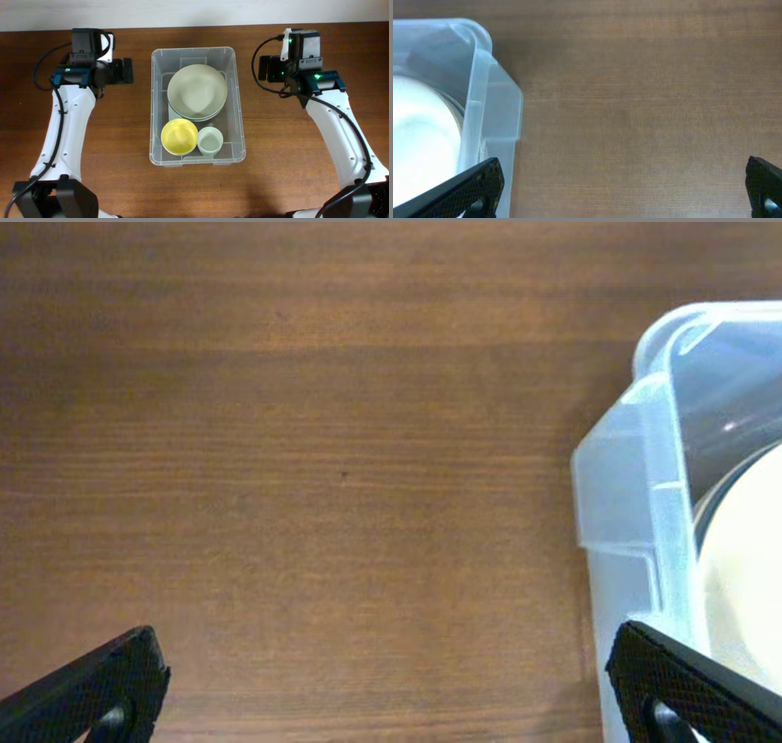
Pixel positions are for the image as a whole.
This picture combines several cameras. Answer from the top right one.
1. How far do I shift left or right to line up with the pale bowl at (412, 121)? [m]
Probably 0.235 metres to the left.
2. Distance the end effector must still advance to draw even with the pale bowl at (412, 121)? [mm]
Around 156 millimetres to go.
